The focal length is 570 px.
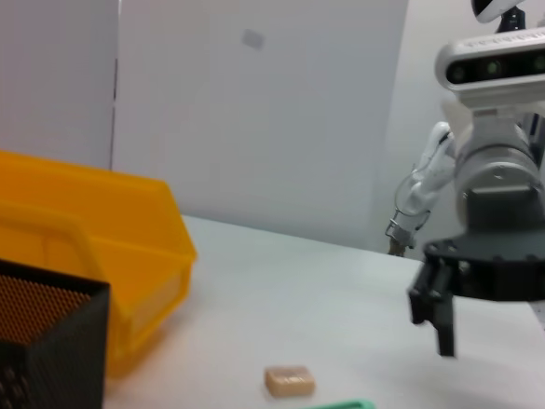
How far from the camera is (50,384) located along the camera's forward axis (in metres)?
0.247

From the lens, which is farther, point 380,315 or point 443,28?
point 443,28

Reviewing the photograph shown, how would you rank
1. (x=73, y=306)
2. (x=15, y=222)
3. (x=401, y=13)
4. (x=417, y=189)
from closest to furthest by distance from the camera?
(x=73, y=306) < (x=15, y=222) < (x=401, y=13) < (x=417, y=189)

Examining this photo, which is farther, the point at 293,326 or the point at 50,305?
the point at 293,326

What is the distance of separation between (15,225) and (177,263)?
13.9 cm

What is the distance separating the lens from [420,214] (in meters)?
1.909

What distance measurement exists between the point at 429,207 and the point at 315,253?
125.0cm

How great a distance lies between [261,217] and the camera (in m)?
0.852

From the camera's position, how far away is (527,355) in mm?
527

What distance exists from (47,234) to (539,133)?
1.834 meters

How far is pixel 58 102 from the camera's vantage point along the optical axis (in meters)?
0.825

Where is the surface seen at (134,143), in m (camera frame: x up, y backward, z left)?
(0.093, -0.867, 0.211)

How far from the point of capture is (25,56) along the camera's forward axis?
0.797 m

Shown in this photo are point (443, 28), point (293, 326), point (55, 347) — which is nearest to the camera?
point (55, 347)

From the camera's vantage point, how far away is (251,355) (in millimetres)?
461

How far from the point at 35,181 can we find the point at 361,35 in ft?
1.561

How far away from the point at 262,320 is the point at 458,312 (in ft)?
0.728

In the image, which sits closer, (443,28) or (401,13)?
(401,13)

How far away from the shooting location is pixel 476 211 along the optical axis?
41.5 cm

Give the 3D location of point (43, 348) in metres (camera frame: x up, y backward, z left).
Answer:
(-0.060, -0.235, 0.095)

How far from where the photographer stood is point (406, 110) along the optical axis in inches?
96.45

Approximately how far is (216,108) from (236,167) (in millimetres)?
90

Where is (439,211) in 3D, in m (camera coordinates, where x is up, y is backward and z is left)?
(-0.032, -2.469, -0.718)
